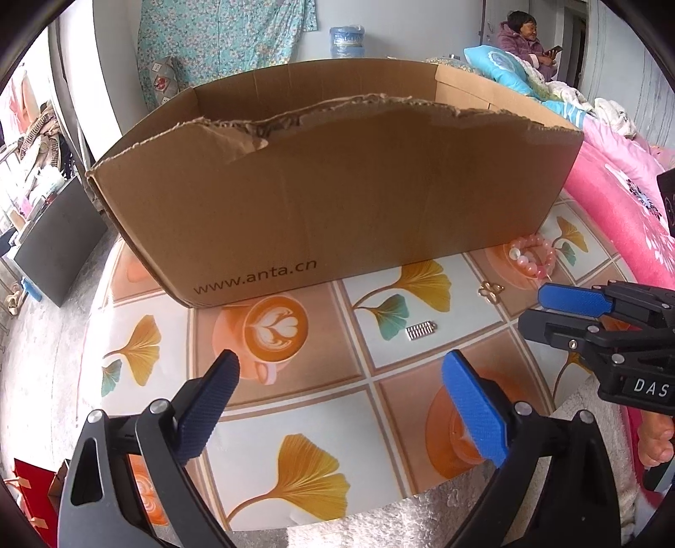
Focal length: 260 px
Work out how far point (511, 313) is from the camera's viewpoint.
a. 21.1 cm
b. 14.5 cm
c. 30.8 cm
b.
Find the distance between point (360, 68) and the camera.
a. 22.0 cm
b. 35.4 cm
a.
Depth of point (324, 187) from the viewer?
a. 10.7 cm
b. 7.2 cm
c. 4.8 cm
a.
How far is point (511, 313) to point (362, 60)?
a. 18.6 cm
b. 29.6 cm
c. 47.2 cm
b.
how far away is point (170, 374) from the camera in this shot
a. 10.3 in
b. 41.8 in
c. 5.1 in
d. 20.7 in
c.
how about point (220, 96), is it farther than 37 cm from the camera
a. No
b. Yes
a.
